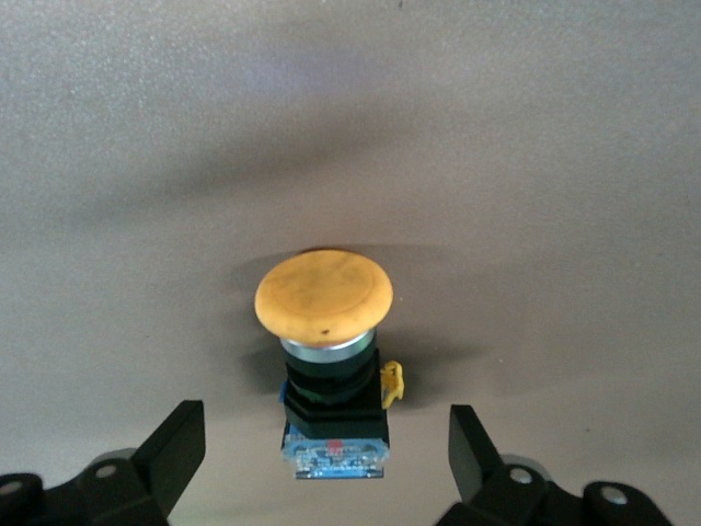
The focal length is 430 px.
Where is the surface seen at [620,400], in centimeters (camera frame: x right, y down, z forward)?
(10.5, 5.2, 16.5)

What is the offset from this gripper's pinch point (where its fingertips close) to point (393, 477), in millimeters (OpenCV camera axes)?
(28, 33, 28)

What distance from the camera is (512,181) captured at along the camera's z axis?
0.121m

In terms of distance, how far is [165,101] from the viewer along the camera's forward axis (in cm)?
11.1

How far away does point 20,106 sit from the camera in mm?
112

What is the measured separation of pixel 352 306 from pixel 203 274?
0.056m

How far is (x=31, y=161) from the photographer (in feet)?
0.392

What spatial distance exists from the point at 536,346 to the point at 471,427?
0.041 meters

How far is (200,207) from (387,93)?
0.063 metres

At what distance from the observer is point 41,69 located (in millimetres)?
107

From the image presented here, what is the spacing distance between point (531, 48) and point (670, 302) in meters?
0.098

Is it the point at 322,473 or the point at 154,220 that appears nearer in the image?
the point at 154,220

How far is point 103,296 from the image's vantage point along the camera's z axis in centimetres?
14.3

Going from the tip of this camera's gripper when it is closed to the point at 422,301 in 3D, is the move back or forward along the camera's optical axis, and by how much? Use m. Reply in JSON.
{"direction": "back", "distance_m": 0.022}

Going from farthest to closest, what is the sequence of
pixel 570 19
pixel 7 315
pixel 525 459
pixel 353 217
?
pixel 525 459 → pixel 7 315 → pixel 353 217 → pixel 570 19

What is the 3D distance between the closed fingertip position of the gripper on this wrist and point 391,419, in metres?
0.027

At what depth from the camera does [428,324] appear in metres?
0.148

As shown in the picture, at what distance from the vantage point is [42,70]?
0.107m

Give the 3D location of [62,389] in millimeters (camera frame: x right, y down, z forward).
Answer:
(-115, 48, 167)

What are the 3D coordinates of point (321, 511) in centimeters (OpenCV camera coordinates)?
(-1.6, 12.0, 20.8)

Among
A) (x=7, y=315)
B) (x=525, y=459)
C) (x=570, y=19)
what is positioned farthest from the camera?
(x=525, y=459)

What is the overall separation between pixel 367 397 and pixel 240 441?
0.079 metres

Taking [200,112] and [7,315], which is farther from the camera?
[7,315]

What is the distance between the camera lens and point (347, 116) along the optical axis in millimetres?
112

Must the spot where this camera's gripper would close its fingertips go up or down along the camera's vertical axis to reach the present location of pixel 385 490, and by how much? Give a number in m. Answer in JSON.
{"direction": "down", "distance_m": 0.042}

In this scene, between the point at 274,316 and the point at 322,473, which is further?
the point at 322,473

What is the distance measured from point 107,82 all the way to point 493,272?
0.122m
